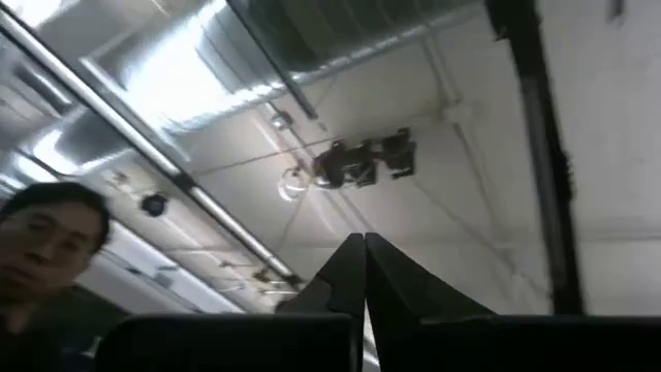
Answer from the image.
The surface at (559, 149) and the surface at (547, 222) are 10.8 centimetres apart.
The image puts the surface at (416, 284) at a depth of 7.1 centimetres.
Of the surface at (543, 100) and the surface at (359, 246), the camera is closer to the surface at (359, 246).
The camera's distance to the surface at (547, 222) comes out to 48.6 centimetres.
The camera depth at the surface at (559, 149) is 48.5 centimetres.
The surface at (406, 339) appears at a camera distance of 6.4 centimetres.
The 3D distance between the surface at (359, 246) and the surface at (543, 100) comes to 50.9 centimetres.
